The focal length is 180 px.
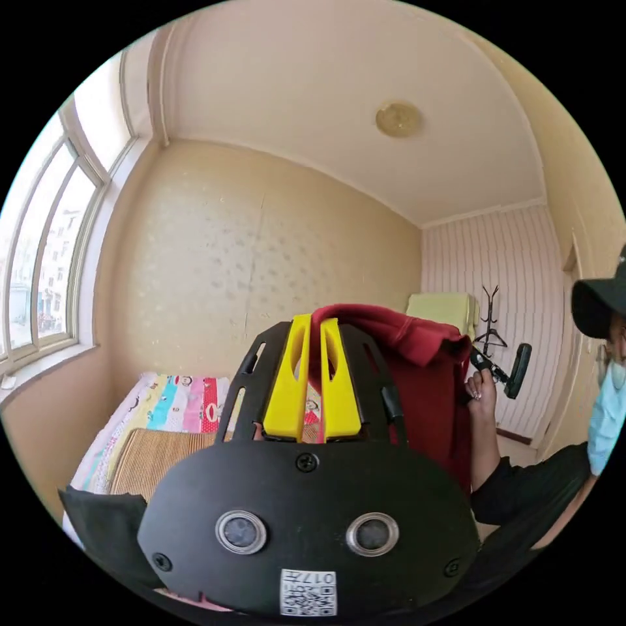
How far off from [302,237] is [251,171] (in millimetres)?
973

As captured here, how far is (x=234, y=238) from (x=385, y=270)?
196.9 centimetres

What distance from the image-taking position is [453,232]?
2.31 metres

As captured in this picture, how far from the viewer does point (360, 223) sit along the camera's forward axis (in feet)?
7.20

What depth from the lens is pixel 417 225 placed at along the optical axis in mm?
2745

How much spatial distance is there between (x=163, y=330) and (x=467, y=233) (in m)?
4.13

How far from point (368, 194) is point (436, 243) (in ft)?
4.75

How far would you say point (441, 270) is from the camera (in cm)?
254.2

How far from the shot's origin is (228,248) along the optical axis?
5.130 feet

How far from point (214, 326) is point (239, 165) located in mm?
1749

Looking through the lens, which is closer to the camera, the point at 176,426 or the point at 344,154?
the point at 176,426

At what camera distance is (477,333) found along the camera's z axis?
196.4 cm

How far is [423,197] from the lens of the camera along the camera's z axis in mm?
2056

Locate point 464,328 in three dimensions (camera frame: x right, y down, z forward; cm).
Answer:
(190.2, 13.4, 189.5)

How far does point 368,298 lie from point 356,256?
1.820 ft

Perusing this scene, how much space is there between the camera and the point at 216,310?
1.57 meters

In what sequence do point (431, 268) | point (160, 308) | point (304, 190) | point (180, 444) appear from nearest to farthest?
1. point (180, 444)
2. point (160, 308)
3. point (304, 190)
4. point (431, 268)

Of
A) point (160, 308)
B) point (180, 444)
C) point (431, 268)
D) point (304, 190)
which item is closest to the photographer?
point (180, 444)

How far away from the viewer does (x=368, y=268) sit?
2286mm

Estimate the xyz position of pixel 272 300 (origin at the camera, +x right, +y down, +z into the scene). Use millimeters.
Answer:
(-434, -174, 1793)

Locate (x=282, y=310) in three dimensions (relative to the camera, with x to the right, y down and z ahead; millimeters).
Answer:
(-337, -85, 1847)

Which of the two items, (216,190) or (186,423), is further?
(216,190)

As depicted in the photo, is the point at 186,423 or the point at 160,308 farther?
the point at 160,308
